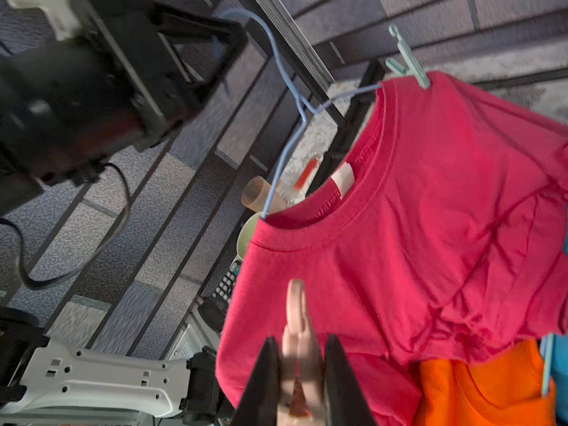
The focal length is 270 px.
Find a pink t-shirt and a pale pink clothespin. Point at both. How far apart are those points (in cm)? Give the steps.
Pink t-shirt: at (431, 262), depth ≈ 26.4 cm
Pale pink clothespin: at (301, 401), depth ≈ 6.7 cm
Gap in the image plane ≈ 12.8 cm
Depth gap = 26.4 − 6.7 = 19.7 cm
Distance = √(gap in the image plane² + depth gap²) = √(12.8² + 19.7²) = 23.5 cm
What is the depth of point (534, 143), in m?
0.268
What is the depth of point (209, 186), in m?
0.734
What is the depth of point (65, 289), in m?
0.572
